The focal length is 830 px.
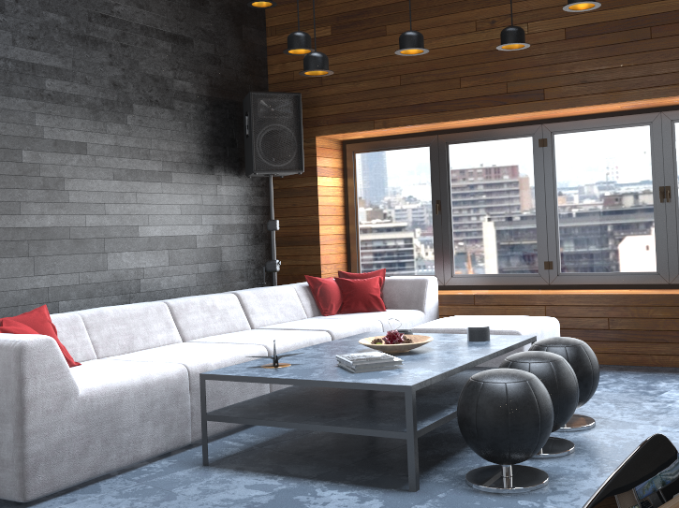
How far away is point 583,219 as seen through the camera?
6694 millimetres

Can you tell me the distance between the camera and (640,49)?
5.95 metres

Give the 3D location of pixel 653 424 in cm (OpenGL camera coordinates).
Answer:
(164, -89, -430)

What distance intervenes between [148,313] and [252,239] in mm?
2462

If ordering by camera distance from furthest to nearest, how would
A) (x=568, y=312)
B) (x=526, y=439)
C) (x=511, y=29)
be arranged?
1. (x=568, y=312)
2. (x=511, y=29)
3. (x=526, y=439)

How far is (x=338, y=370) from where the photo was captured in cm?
386

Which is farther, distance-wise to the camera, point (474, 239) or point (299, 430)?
point (474, 239)

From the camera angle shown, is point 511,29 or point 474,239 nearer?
point 511,29

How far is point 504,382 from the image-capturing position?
335 cm

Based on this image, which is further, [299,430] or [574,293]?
[574,293]

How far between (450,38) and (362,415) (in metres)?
3.96

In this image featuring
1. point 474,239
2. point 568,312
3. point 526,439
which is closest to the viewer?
point 526,439

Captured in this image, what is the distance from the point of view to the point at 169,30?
261 inches

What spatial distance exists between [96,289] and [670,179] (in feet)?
14.3

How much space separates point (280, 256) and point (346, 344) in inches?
120

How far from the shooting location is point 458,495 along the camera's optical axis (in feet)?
10.9

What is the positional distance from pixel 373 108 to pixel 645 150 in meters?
2.29

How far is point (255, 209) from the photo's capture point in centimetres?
752

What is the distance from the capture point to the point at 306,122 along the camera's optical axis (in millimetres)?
7512

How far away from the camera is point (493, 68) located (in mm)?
6553

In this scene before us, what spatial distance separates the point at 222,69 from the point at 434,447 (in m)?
4.26

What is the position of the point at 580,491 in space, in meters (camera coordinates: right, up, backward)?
(0.95, -0.94, -3.29)

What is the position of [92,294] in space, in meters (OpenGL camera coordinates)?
(-1.72, -0.28, -5.92)
